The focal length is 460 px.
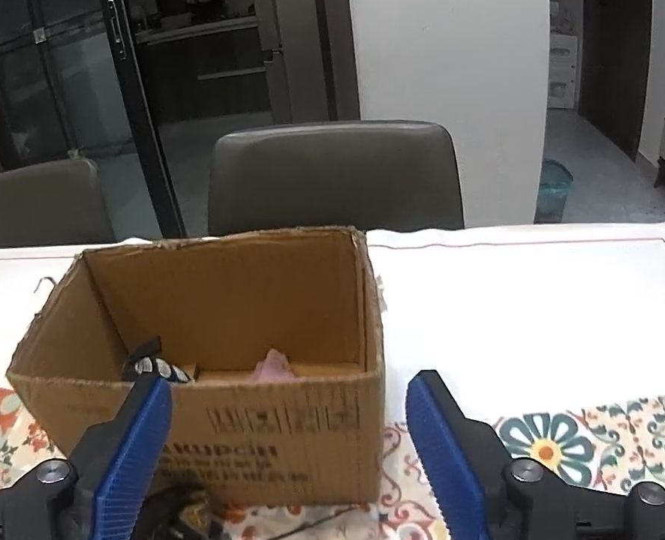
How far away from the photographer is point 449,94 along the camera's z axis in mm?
1273

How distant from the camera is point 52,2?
1.199 meters

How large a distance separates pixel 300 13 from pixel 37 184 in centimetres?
103.4

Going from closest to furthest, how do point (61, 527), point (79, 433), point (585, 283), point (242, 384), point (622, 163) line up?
point (61, 527)
point (242, 384)
point (79, 433)
point (585, 283)
point (622, 163)

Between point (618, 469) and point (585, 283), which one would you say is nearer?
point (618, 469)

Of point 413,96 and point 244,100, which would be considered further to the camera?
point 244,100

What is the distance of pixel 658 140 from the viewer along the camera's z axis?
2.047m

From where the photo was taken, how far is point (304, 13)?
52.01 inches

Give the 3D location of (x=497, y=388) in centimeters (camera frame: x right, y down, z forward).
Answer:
(14.9, 10.6, 38.8)

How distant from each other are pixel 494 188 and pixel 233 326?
1.268 meters

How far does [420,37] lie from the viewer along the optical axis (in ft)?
3.862

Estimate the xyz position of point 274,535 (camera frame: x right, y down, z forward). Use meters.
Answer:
(-0.038, 0.193, 0.295)

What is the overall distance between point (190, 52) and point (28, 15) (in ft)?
6.310

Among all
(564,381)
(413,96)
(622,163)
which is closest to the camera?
(564,381)

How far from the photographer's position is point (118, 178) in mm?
1640

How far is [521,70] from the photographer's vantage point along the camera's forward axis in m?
1.204

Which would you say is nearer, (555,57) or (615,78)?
(615,78)

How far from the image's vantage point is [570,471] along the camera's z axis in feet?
1.016

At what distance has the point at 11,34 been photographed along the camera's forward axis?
126.1 centimetres

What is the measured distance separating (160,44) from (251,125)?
39.03 inches

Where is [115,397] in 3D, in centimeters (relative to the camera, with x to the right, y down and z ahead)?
(-11.9, 7.2, 23.0)

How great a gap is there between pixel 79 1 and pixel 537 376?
166.2 centimetres

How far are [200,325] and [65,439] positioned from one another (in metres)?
0.158
